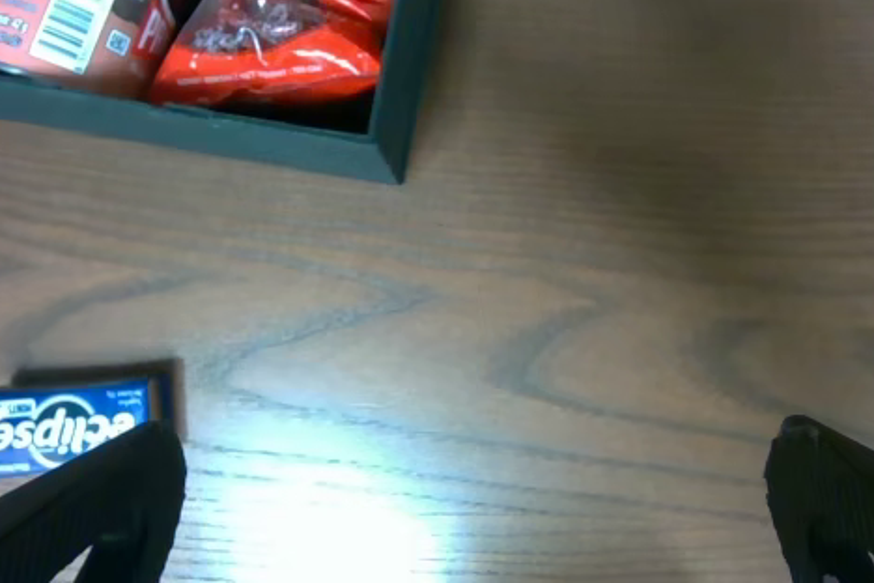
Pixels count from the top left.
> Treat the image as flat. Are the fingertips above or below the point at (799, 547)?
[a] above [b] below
a
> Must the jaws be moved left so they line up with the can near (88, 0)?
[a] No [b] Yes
b
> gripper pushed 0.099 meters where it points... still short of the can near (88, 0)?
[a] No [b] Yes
b
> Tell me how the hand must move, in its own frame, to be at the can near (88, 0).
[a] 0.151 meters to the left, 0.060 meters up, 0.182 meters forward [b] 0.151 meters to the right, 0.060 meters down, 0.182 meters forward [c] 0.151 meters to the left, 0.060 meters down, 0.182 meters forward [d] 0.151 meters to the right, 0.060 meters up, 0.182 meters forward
a
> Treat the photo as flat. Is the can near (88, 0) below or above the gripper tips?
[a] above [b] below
a
